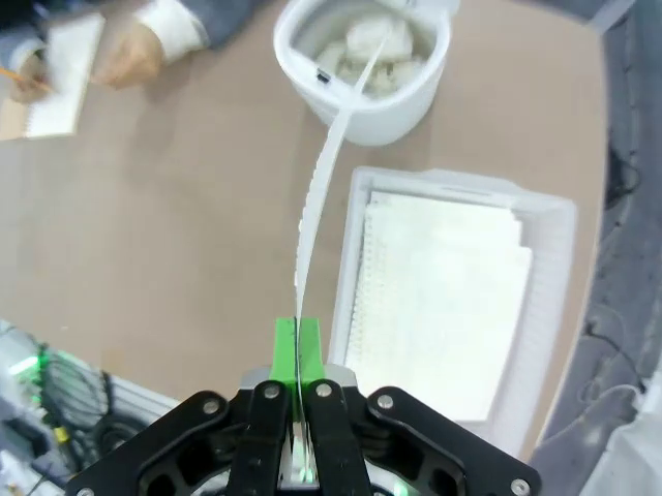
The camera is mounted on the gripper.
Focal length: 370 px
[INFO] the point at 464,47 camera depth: 0.371m
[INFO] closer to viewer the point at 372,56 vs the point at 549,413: the point at 372,56
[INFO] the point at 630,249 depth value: 1.140m
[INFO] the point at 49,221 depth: 0.477m
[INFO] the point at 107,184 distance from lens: 0.452m
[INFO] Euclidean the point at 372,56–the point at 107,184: 0.387m
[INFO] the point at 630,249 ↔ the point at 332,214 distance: 1.376m
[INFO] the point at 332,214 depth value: 0.407m
